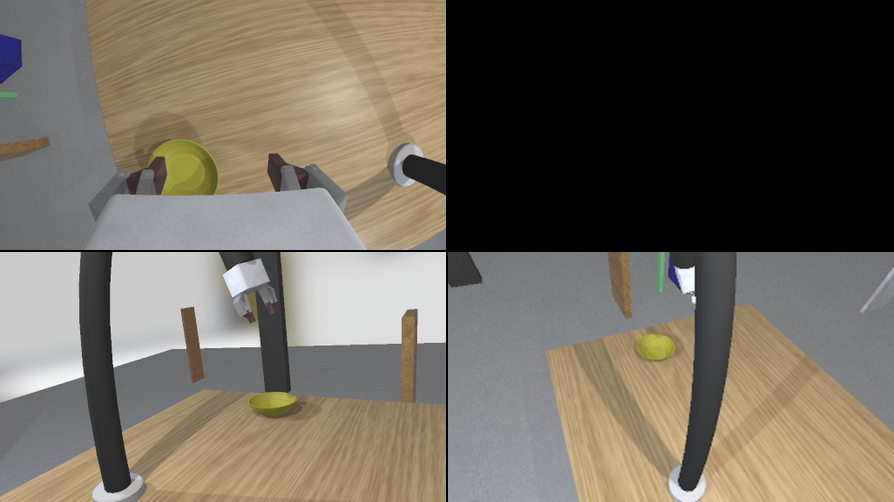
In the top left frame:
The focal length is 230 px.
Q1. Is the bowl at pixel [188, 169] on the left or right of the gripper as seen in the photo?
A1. Left

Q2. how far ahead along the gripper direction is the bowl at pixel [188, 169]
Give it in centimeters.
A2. About 24.3 cm

